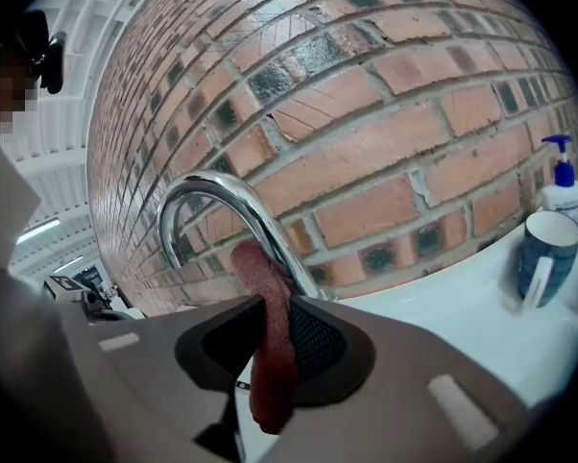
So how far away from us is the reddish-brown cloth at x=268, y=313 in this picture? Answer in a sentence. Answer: The reddish-brown cloth at x=268, y=313 appears at a camera distance of 10.0cm.
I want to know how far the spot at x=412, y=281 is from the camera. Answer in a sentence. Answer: Looking through the camera, the spot at x=412, y=281 is about 15.6cm away.
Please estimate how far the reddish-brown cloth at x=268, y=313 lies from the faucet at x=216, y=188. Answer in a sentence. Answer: The actual distance between the reddish-brown cloth at x=268, y=313 and the faucet at x=216, y=188 is close to 10.0cm.
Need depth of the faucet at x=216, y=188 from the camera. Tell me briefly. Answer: Measured from the camera, the faucet at x=216, y=188 is 9.5cm away.
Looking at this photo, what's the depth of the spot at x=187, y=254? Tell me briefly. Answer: The spot at x=187, y=254 appears at a camera distance of 27.6cm.
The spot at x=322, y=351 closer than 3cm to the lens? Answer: no
